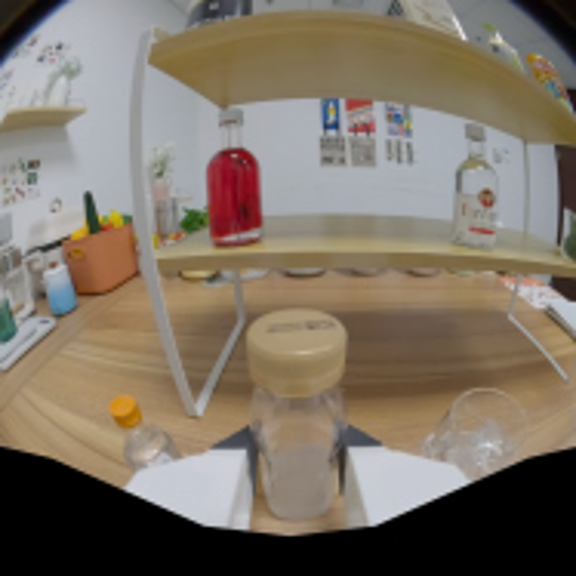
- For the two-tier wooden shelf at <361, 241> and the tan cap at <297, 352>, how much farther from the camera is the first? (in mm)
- 97 millimeters
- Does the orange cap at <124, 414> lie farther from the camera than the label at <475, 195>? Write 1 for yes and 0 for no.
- 0
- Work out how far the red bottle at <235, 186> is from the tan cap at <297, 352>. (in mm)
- 126 millimeters
